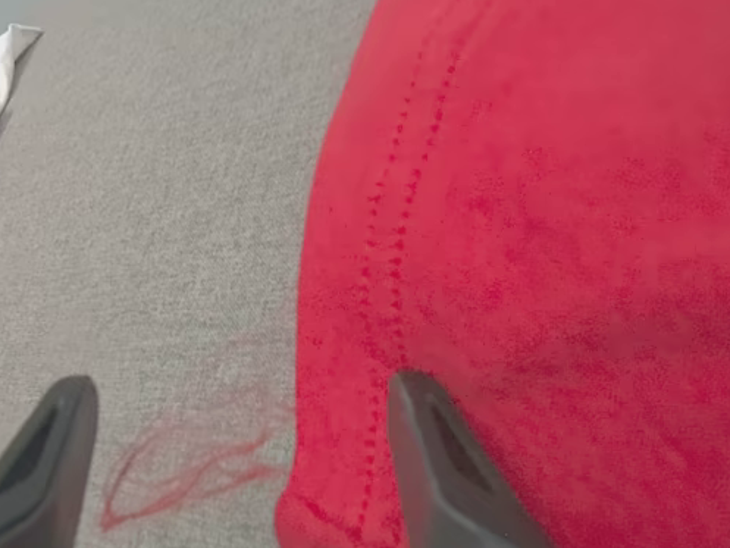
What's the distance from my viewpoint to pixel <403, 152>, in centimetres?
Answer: 10 centimetres.
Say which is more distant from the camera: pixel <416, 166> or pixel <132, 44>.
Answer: Pixel <132, 44>.
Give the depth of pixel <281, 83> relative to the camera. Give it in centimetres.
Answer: 22 centimetres.
